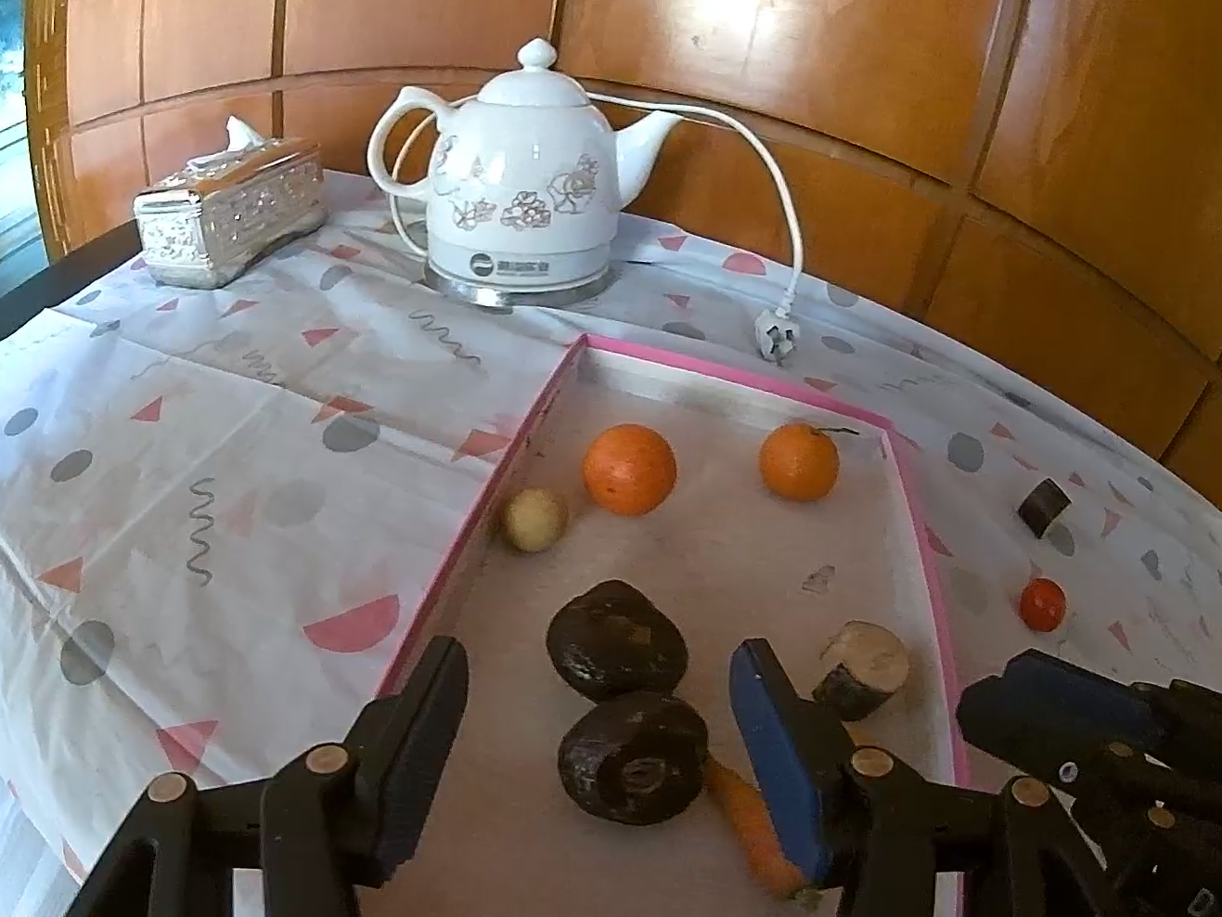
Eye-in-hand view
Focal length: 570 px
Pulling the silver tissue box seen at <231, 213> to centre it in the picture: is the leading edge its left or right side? right
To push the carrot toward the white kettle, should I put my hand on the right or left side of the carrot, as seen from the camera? right
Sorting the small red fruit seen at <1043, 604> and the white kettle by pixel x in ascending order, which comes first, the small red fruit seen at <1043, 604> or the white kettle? the white kettle
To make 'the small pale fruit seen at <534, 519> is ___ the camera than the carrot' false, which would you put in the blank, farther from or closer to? closer to
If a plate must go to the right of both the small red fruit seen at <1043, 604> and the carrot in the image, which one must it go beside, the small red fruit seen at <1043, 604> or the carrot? the small red fruit
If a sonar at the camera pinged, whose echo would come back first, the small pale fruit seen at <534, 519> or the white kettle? the small pale fruit
